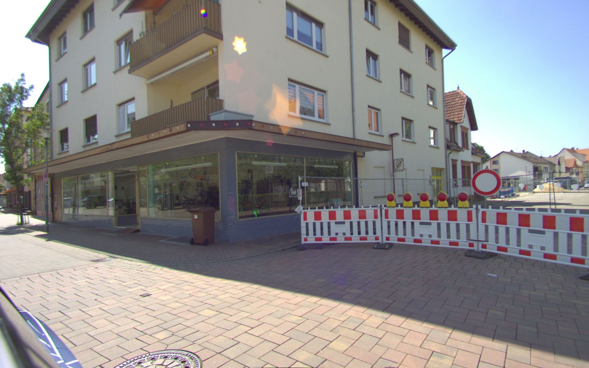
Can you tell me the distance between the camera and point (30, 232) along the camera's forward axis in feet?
47.3

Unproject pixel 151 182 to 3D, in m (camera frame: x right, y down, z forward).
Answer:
(-5.52, -0.03, 12.22)

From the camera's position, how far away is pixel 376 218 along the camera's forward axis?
26.6 feet

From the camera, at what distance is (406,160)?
18305 millimetres

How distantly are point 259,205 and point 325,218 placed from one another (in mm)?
7461

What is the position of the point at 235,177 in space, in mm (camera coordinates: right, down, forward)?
(-1654, -163, 9311)

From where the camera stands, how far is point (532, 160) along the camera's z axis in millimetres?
72347

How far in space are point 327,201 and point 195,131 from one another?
25.6 ft

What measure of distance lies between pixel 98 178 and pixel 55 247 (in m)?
9.24

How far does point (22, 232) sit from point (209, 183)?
29.5 feet

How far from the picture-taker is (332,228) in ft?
38.3

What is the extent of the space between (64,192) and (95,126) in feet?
19.4

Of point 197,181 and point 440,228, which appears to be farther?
point 197,181

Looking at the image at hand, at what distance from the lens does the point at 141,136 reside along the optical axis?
9.35 meters

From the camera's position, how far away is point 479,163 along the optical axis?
98.3ft

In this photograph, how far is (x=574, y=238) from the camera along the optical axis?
863 cm

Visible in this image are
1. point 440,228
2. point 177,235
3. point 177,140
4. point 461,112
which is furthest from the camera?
point 461,112

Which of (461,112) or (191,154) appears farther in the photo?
(461,112)

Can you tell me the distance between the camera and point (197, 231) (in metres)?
8.73

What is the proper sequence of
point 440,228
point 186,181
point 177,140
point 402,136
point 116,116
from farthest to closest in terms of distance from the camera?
point 402,136 → point 186,181 → point 116,116 → point 440,228 → point 177,140

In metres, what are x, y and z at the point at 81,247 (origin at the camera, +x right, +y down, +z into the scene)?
(-6.53, 1.97, 9.58)

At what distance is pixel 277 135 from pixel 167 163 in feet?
16.1

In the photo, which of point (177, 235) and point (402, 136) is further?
point (402, 136)
